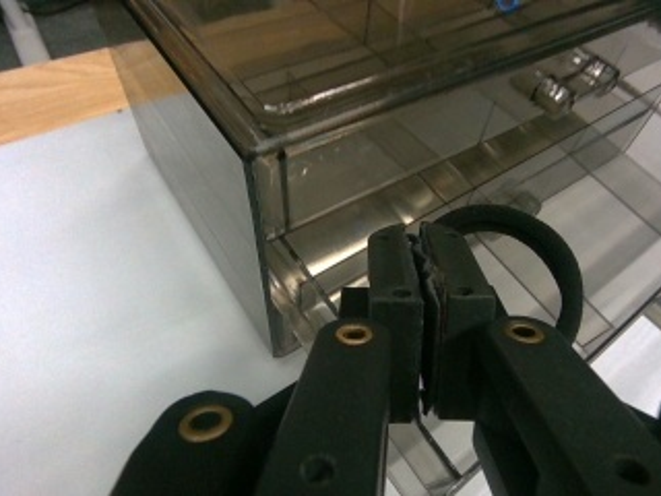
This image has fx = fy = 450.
> Quick one: depth of the point at 98,193 in inches? Round it.
9
> Give me the depth of the small handle at 571,85. (in inches) Round it.
6
> The point at 455,445 — depth in inches? Round it.
6
